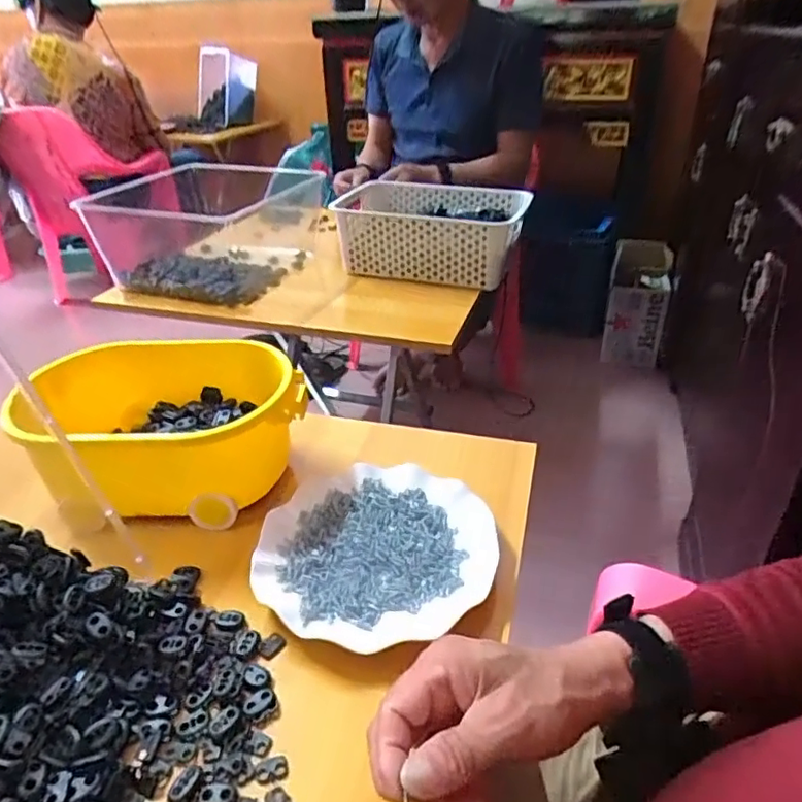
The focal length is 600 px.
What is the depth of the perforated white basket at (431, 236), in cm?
101.8
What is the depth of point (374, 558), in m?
0.463
